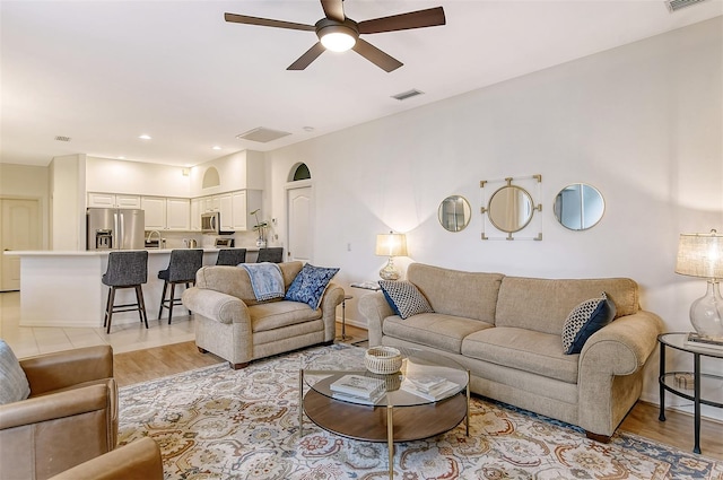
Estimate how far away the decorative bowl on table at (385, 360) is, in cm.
239.3
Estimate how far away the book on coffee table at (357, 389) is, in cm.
219.1
